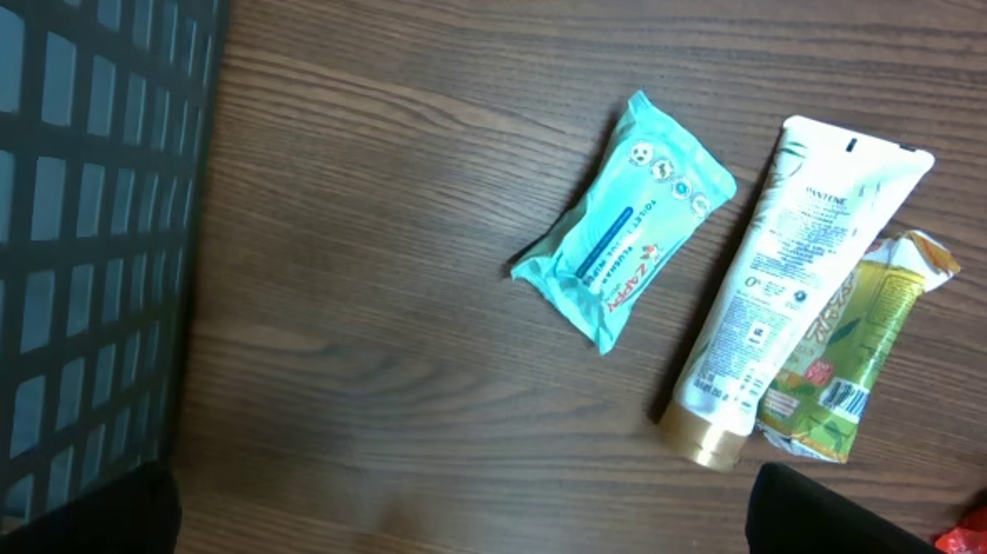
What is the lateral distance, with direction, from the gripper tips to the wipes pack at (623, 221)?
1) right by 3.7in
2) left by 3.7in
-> 1
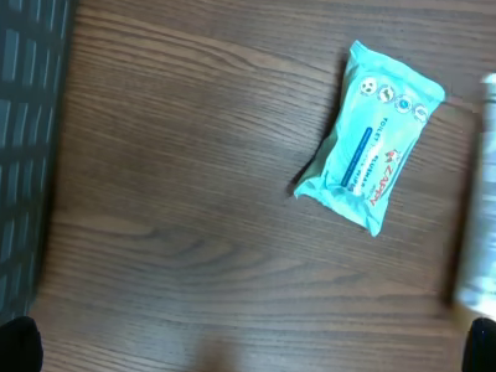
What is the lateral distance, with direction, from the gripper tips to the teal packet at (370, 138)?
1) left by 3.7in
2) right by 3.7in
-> 2
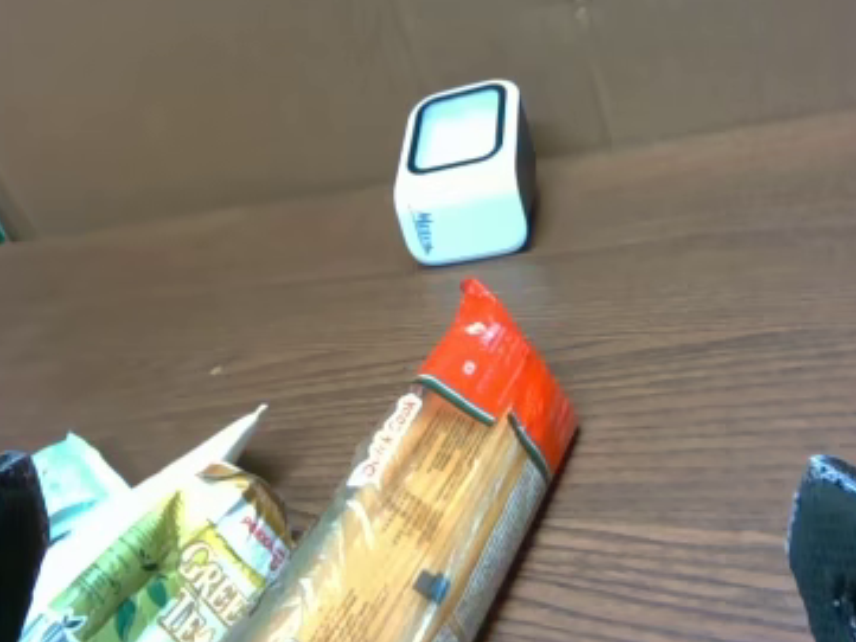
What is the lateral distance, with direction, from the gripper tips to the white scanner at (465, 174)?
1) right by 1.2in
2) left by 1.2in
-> 1
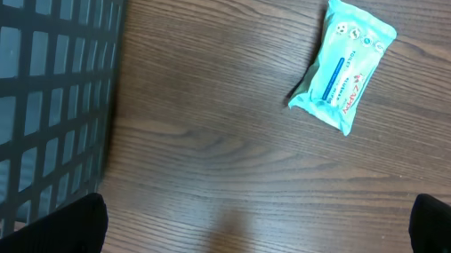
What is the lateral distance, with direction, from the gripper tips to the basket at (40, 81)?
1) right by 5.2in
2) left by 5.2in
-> 2
